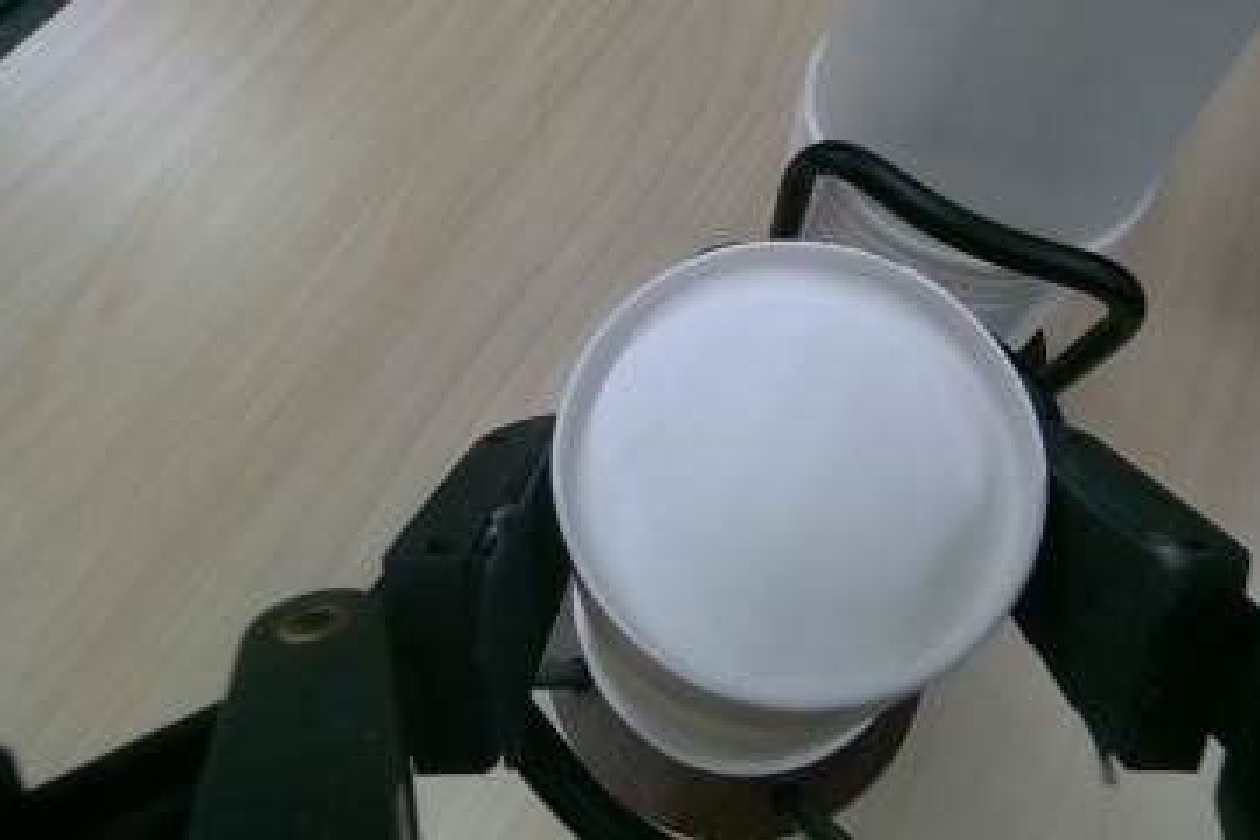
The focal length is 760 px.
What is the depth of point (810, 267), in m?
0.094
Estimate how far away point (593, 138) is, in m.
0.284
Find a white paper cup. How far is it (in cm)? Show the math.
Position in the image: (803, 463)
Edge pixels: (637, 291), (920, 687)
Span in pixels = √((920 - 637)² + (687 - 291)²) = 487 px
Real span ≈ 5.4 cm
Depth = focal length × real span / span in pixels = 760 × 5.4 / 487 = 8.4 cm
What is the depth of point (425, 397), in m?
0.246
